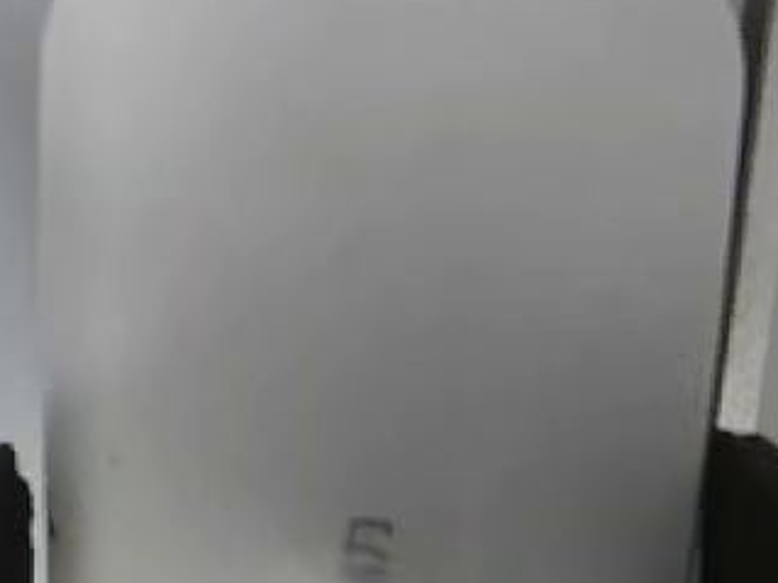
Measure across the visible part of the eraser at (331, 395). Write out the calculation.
Physical span: about 6.1 cm
Opposite edges: (49, 395), (710, 395)
Span in pixels = 710 - 49 = 661 px
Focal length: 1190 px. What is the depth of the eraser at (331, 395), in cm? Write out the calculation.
Depth = focal length * physical span / span in pixels = 1190 * 6.1 / 661 = 11.0 cm
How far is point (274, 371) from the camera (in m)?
0.109
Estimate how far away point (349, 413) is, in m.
0.109
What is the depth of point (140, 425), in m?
0.110
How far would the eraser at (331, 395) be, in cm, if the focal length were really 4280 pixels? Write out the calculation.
Depth = focal length * physical span / span in pixels = 4280 * 6.1 / 661 = 39.5 cm
